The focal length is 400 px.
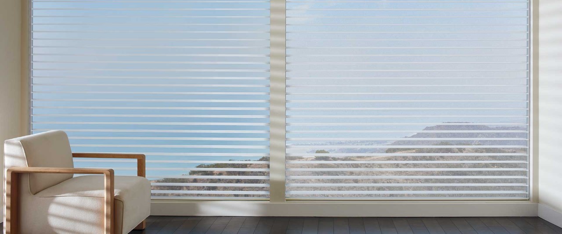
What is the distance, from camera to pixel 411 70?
3617 millimetres

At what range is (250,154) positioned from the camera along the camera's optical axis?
367 centimetres

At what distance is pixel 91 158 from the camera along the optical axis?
143 inches

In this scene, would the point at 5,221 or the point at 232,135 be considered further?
the point at 232,135

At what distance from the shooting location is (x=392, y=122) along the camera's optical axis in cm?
364

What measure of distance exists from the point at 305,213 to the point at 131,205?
154 cm

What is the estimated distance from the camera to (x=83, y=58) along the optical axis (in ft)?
12.0

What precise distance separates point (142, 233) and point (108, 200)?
70 cm

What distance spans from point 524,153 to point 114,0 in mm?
3969

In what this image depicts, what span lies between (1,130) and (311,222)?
272 centimetres

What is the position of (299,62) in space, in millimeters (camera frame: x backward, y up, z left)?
(-3629, 494, -164)

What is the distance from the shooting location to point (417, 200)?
365cm

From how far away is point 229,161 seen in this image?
3.67 metres

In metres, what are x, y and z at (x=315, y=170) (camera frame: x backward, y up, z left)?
(-3.63, -0.48, -0.31)

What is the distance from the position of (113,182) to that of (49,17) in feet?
6.62

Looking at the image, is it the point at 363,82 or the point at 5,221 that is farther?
the point at 363,82

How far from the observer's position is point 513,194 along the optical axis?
12.0ft

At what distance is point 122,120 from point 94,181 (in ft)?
2.93

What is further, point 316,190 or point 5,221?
point 316,190

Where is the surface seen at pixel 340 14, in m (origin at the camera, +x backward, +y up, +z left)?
(-3.63, 0.92, -0.54)

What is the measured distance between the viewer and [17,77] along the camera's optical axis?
3.60 m
